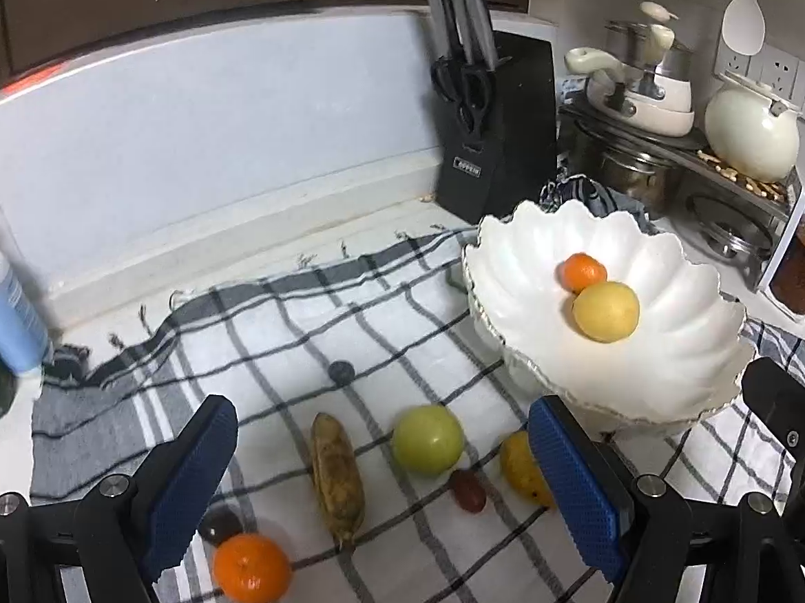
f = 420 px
Does dragging the yellow round fruit near x=606, y=311 rightward take it away from the middle of the image?
yes
Seen from the camera, does reaching the dark plum near x=219, y=524 from its right put the hand between the yellow mango near x=518, y=467 and the dark plum near x=219, y=524?
yes
From the camera's view, which of the two is not the leftmost: the dark plum near x=219, y=524 or the green apple near x=427, y=440?
the green apple
Reading this photo left to right like a line of text, which comes first, the black knife block near x=494, y=129 or the browned banana near x=337, y=476?
the browned banana
Pulling a string tight with the yellow round fruit near x=606, y=311 as the anchor and the red grape near x=468, y=490 as the far end, which way does it stretch in the image, right or left?
left
